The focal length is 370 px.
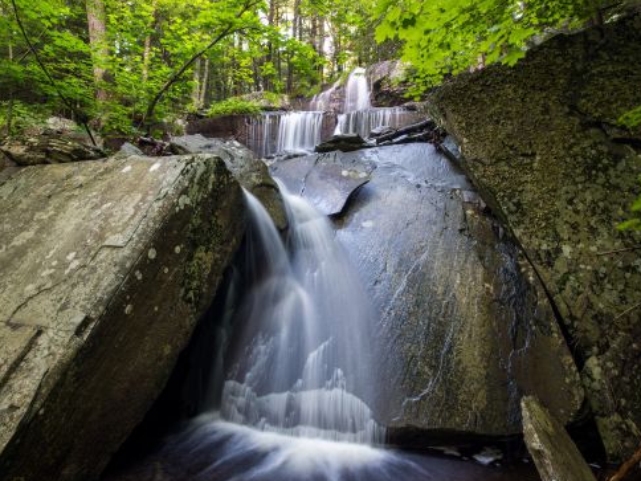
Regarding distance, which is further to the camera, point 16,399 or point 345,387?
point 345,387

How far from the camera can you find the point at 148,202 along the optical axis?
3.14 meters

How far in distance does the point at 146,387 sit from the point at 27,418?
2.73ft

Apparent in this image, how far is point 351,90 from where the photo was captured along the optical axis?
16.1 m

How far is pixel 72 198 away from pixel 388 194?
13.9 ft

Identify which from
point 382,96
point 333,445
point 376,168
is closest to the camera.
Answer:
point 333,445

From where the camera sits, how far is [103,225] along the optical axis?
3.09 metres

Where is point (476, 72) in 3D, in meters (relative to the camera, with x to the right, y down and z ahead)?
(1.87, -2.03, 4.55)

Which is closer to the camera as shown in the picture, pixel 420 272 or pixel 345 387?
pixel 345 387

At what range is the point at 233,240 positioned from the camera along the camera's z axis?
380 centimetres

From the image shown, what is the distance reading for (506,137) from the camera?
428cm

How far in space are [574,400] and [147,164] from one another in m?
4.43

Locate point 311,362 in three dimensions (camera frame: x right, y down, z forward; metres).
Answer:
(-0.10, 1.35, 4.14)

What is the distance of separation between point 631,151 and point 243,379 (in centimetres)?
468

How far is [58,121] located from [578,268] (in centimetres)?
1172

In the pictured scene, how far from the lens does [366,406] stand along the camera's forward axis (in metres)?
3.64

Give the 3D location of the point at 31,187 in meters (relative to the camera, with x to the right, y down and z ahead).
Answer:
(-3.09, -0.57, 3.89)

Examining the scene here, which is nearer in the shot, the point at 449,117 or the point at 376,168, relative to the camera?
the point at 449,117

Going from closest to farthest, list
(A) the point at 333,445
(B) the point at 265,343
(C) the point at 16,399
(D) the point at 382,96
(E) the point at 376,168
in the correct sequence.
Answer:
(C) the point at 16,399 < (A) the point at 333,445 < (B) the point at 265,343 < (E) the point at 376,168 < (D) the point at 382,96

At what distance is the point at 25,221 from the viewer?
3451 millimetres

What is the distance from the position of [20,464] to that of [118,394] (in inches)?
25.2

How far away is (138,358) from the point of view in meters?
2.81

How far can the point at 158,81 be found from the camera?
257 inches
